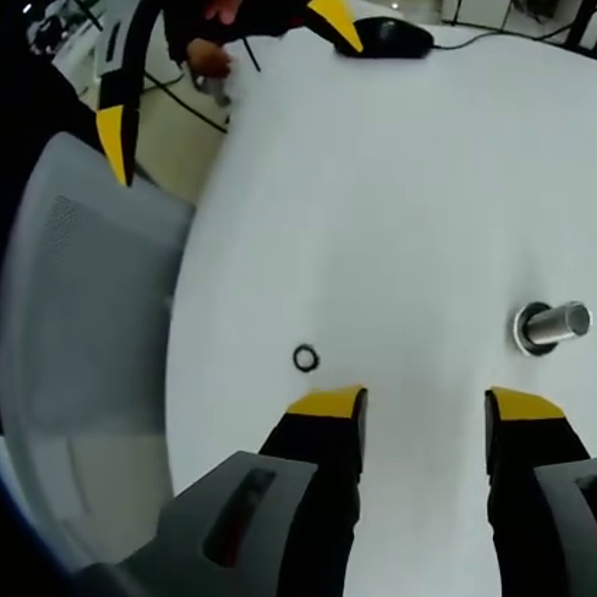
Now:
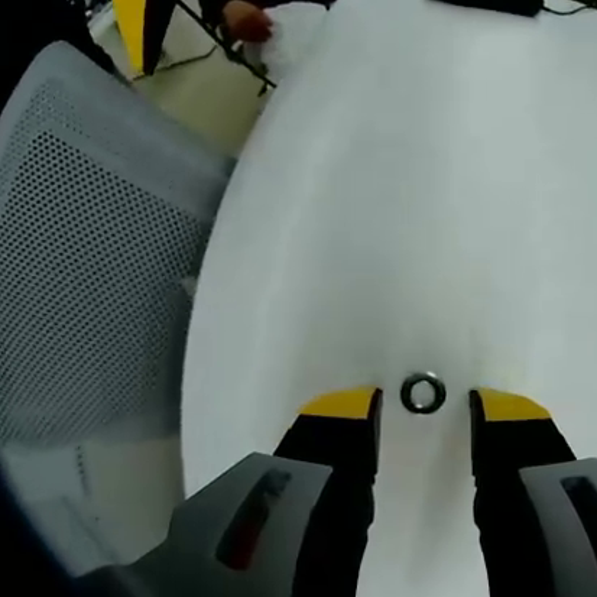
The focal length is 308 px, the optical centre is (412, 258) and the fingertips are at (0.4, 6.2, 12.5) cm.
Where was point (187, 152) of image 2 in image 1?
[156, 201]
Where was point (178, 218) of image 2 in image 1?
[155, 251]
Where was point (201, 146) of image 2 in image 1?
[168, 196]
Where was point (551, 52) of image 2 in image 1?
[448, 87]
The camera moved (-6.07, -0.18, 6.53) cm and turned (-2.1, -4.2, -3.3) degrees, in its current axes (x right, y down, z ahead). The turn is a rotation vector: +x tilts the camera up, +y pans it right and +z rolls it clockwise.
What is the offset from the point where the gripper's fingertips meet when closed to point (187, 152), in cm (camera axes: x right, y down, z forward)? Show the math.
Same point in image 1: (156, 201)
Lens distortion: too large to triangulate
Depth by eye ≈ 13.6 cm
Right of the camera ≈ -13.1 cm
Down from the camera ≈ -6.2 cm
Offset = (right, down, depth) − fingertips = (-13.1, -6.2, 13.6) − (0.4, 6.2, 12.5) = (-13.5, -12.4, 1.1) cm
If I closed now, would that point be between the fingertips? no
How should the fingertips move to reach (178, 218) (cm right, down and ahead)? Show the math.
Same point in image 1: (155, 251)
Lens distortion: too large to triangulate
Depth by eye ≈ 13.9 cm
Right of the camera ≈ -13.5 cm
Down from the camera ≈ -2.3 cm
Offset = (right, down, depth) − fingertips = (-13.5, -2.3, 13.9) − (0.4, 6.2, 12.5) = (-13.9, -8.5, 1.4) cm
If I closed now, would that point be between the fingertips? no
